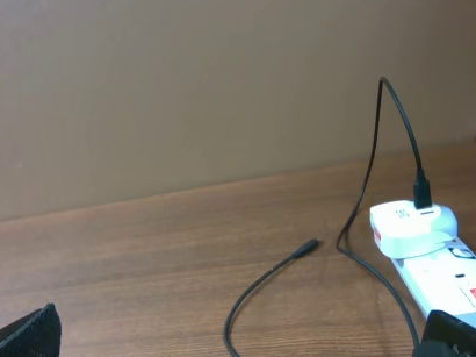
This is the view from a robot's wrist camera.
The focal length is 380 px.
Tell me if the black connector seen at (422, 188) is on the left or right side of the fingertips as seen in the image.

right

Which lateral direction in the image, right or left, should the white plug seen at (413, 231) be shifted to align with the gripper?

left

Picture the gripper moving 37 centimetres forward the way it points: would its fingertips end up short of the white plug? (yes/no)

no

